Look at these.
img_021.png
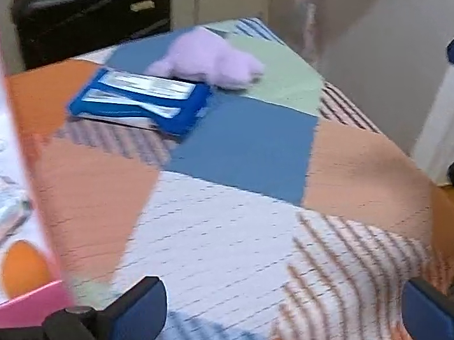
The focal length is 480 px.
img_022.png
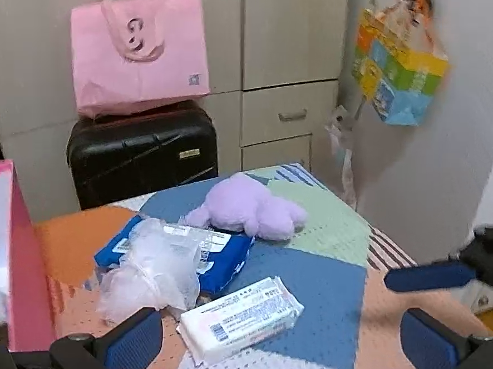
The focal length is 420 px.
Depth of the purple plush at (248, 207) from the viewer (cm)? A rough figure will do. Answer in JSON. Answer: {"result_cm": 40}
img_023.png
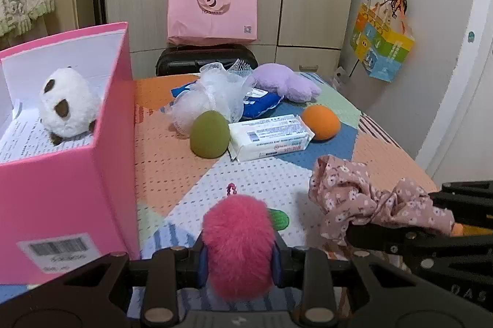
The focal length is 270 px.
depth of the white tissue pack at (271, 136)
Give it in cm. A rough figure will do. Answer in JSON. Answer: {"result_cm": 27}
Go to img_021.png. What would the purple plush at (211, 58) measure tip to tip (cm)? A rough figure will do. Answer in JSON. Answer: {"result_cm": 10}
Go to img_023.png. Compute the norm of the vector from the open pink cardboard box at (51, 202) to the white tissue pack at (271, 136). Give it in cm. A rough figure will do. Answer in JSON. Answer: {"result_cm": 21}
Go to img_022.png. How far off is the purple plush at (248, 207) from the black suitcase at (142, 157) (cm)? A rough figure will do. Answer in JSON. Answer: {"result_cm": 57}
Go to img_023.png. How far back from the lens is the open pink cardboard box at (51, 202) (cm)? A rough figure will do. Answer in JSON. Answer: {"result_cm": 11}
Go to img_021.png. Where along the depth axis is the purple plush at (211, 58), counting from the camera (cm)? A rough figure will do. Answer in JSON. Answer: {"result_cm": 47}
